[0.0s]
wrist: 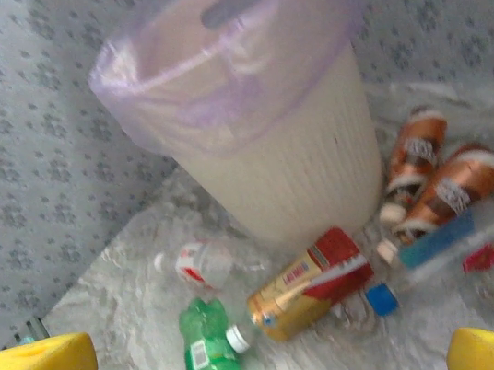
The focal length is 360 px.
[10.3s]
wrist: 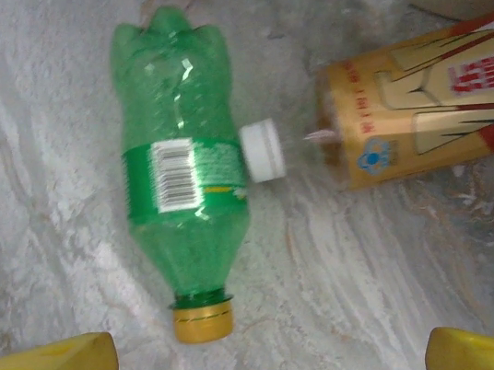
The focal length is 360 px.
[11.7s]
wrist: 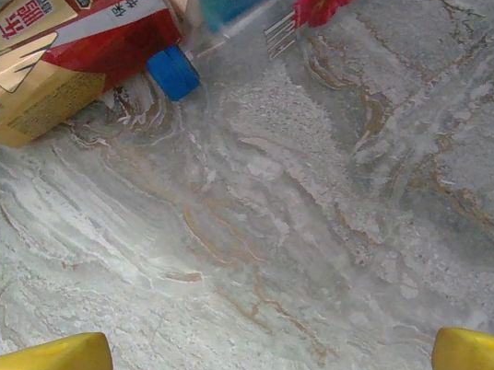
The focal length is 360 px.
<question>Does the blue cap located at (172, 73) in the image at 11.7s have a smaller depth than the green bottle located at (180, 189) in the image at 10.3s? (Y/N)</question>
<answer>N</answer>
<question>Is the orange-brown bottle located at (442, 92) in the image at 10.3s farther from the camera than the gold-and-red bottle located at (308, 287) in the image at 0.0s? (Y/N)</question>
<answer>N</answer>
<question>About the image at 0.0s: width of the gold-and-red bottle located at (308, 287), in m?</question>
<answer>0.065</answer>
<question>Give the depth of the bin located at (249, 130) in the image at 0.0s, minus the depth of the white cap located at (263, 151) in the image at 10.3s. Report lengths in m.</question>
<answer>0.146</answer>
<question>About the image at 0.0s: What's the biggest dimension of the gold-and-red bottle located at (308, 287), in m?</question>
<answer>0.180</answer>
